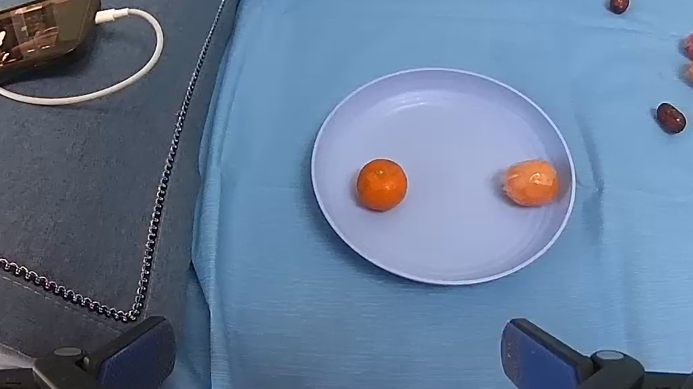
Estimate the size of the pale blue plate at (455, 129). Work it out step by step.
Actual span: about 19.7 cm
Edges: (311, 177), (573, 177)
Span in pixels = 573 - 311 = 262 px
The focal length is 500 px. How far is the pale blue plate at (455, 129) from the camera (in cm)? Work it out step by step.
Depth = focal length * actual span / span in pixels = 500 * 19.7 / 262 = 37.6 cm
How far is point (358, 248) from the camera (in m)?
0.333
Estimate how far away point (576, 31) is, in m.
0.464
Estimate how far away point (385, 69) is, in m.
0.453
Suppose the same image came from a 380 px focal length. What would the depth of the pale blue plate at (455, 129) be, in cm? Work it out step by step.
Depth = focal length * actual span / span in pixels = 380 * 19.7 / 262 = 28.6 cm
